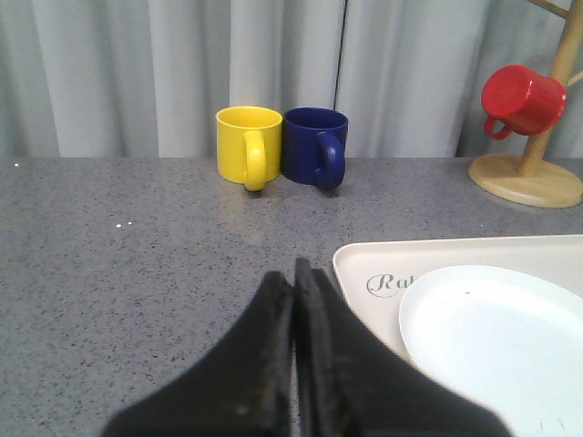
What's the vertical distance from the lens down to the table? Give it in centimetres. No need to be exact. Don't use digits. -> Twenty-seven centimetres
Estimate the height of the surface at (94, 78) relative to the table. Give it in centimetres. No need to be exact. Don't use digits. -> Eleven centimetres
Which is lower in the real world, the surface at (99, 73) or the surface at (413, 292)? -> The surface at (413, 292)
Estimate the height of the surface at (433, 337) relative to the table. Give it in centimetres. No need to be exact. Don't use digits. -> Zero centimetres
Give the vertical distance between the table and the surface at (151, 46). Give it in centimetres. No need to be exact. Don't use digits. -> Fifteen centimetres
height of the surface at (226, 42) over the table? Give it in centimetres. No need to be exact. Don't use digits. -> Sixteen centimetres
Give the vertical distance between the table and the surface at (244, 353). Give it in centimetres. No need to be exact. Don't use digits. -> Twenty-one centimetres
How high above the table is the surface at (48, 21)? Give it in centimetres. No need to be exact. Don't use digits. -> Eighteen centimetres
